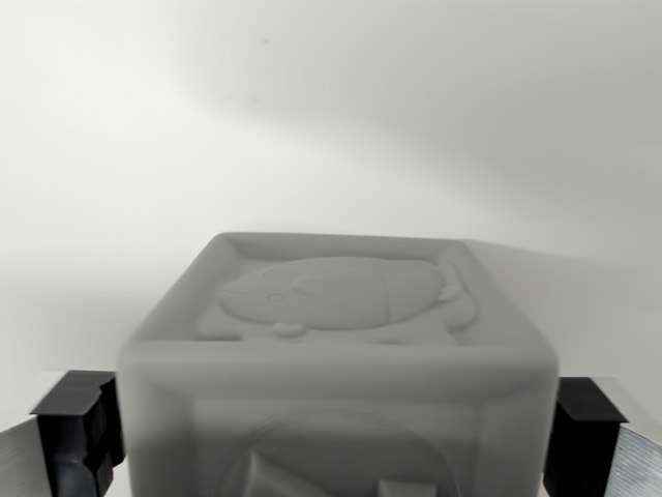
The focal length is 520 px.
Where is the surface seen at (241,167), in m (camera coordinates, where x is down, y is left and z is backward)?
(-0.018, 0.021, -0.111)

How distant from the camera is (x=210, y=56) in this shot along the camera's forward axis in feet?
0.345

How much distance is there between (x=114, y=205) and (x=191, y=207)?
17 mm

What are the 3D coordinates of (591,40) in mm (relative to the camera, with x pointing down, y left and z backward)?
(-41, -50, -104)

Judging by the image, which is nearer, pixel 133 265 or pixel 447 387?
pixel 447 387

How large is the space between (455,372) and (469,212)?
0.172 feet

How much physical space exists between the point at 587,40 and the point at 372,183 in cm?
5.0

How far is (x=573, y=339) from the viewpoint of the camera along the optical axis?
0.122 m

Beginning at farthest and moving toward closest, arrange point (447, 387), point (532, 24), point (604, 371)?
1. point (604, 371)
2. point (532, 24)
3. point (447, 387)

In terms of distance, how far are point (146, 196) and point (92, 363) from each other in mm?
43

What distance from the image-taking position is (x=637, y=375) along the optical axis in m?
0.124

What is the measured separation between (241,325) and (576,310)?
80mm

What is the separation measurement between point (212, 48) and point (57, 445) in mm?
78

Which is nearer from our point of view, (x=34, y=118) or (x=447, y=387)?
(x=447, y=387)

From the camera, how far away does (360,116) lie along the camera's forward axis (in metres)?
0.108

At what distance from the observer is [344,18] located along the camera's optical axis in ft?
0.337

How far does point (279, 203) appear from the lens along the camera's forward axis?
0.113 m

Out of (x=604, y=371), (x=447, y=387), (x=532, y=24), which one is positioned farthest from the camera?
(x=604, y=371)

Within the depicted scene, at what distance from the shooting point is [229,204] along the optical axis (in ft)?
0.372

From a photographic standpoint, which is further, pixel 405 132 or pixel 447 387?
pixel 405 132

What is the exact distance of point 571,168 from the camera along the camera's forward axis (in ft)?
0.363

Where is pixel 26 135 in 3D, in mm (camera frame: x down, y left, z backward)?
(-24, 65, -110)

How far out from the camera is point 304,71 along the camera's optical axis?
106 millimetres
